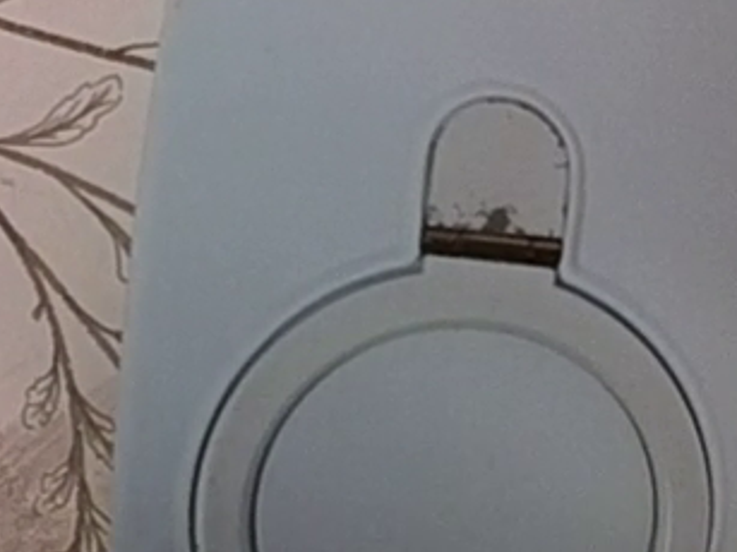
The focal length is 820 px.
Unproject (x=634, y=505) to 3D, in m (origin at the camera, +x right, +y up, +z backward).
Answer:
(0.029, -0.025, -0.083)

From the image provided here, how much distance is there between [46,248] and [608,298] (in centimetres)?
6.7

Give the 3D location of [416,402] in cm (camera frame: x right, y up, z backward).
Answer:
(0.5, -1.3, -8.3)

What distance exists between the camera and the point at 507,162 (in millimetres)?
83

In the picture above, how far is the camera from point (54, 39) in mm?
97

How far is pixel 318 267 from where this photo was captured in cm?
8.3

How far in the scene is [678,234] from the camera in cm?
8.3

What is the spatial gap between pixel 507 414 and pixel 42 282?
58mm

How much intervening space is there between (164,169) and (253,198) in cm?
1.0

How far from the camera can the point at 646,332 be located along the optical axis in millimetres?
83

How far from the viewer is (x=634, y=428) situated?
0.273 feet

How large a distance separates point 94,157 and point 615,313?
6.4 cm

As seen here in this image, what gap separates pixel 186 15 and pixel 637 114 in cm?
5.0

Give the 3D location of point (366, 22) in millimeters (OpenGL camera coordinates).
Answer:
(0, 27, -84)

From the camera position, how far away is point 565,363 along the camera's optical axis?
0.083m

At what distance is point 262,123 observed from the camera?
8.4 centimetres

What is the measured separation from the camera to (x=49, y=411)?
96 mm

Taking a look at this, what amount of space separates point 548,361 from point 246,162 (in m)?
0.037
